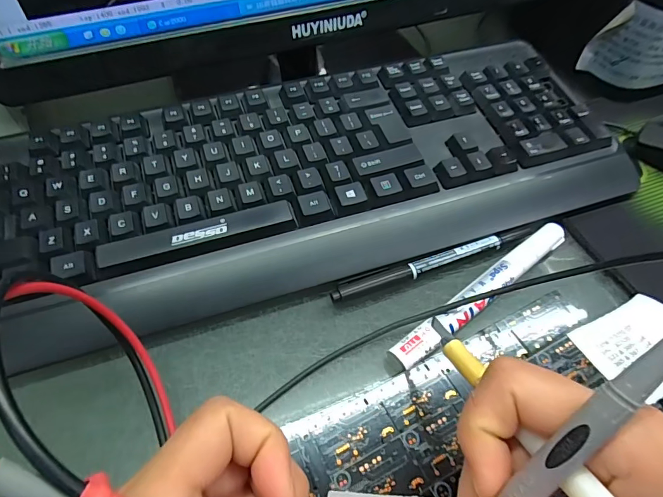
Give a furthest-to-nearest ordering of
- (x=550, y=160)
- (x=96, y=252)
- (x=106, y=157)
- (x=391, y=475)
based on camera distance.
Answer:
1. (x=550, y=160)
2. (x=106, y=157)
3. (x=96, y=252)
4. (x=391, y=475)

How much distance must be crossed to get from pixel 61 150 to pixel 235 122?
11.4 centimetres

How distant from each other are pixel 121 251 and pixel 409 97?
221 millimetres

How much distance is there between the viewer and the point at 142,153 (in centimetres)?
26.1

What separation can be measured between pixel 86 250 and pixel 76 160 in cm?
6.8

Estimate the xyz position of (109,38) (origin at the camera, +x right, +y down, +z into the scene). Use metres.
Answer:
(-0.138, -0.131, 0.249)

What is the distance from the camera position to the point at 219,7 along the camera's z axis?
26.0 cm

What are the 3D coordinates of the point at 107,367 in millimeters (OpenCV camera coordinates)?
(-125, 66, 223)

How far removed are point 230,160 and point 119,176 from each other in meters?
0.07

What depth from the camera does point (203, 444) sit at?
134 mm

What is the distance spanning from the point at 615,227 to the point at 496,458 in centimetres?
22.0

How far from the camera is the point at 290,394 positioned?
215 mm

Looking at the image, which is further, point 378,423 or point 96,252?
point 96,252

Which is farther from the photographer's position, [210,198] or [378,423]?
[210,198]

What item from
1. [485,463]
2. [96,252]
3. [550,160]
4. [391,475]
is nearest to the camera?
[485,463]

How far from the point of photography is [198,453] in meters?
0.13

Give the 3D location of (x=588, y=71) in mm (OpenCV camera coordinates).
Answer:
(224, -155, 365)

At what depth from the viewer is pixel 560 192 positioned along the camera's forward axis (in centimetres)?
28.6

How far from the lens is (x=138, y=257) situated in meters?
0.23

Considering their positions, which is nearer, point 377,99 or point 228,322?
point 228,322

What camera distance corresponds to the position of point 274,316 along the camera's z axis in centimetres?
24.2

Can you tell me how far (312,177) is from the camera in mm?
260
